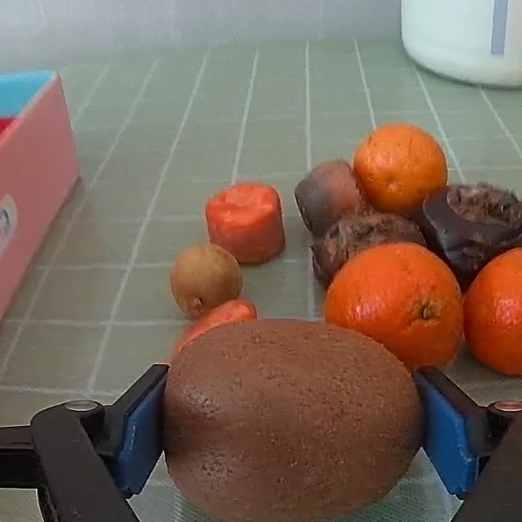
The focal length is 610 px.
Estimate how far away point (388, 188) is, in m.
0.246
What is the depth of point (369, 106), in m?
0.362
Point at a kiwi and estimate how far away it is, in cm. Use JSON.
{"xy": [290, 423], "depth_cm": 11.8}
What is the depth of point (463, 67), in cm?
37.4
